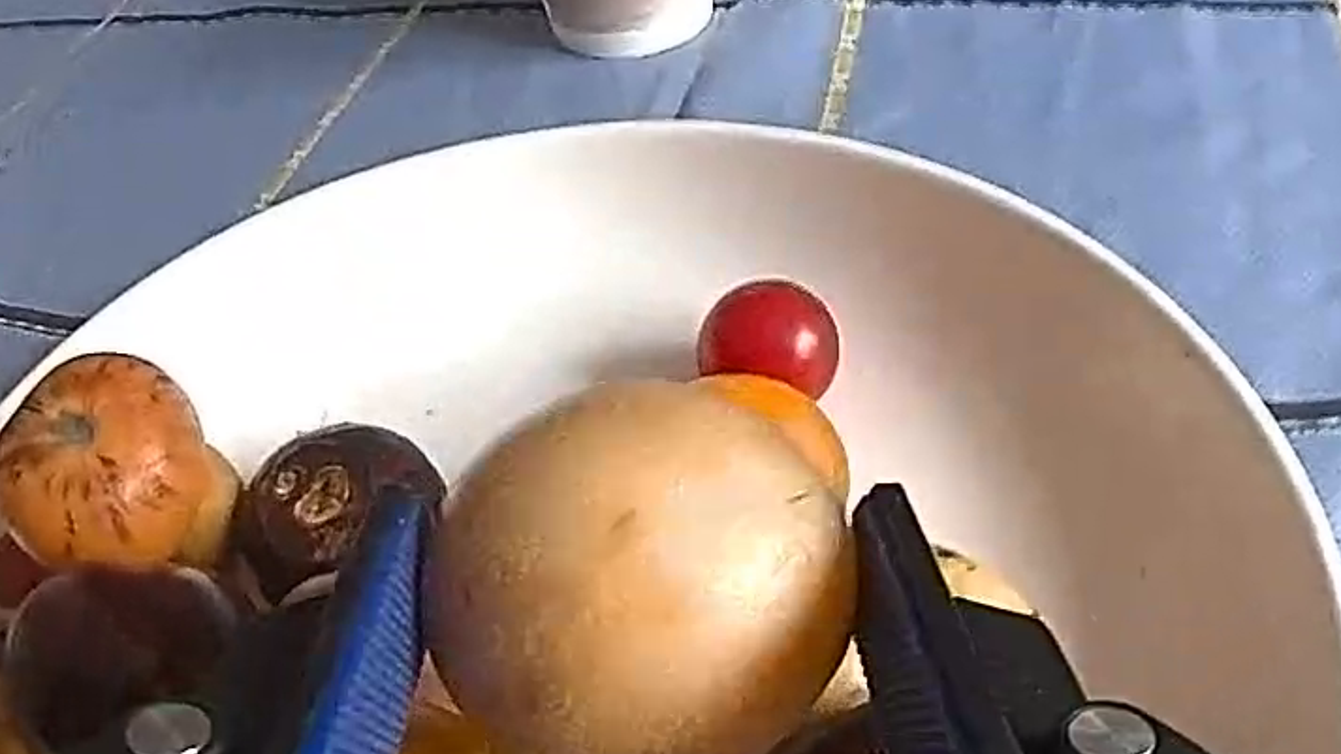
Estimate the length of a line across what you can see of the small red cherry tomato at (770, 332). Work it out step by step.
Actual size ≈ 2.6 cm
Endpoints: (704, 318), (838, 347)
Apparent size = sqrt((838 - 704)^2 + (347 - 318)^2) = 137 px
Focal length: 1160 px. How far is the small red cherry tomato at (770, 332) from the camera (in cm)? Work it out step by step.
Depth = focal length * actual size / apparent size = 1160 * 2.6 / 137 = 22.0 cm
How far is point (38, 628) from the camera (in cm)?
14.3
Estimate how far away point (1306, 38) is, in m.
0.310
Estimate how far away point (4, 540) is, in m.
0.195
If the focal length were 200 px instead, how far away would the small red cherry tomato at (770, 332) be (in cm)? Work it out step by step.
Depth = focal length * actual size / apparent size = 200 * 2.6 / 137 = 3.8 cm
